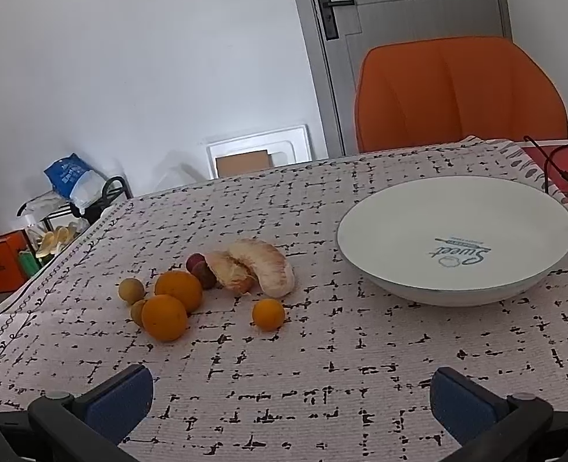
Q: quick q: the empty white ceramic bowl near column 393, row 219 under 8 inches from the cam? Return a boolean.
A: false
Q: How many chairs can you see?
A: I can see one chair.
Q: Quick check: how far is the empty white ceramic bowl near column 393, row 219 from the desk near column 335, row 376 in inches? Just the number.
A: 7.6
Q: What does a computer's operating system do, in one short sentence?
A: It manages the computer's hardware and lets other programs run.
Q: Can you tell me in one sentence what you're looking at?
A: I see a table with a speckled light-coloured cover, holding some small fruits, peeled pale segments and a big white bowl, with an orange chair and a grey door behind it.
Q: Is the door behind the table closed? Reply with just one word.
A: Yes
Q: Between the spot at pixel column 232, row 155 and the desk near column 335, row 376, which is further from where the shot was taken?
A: spot at pixel column 232, row 155
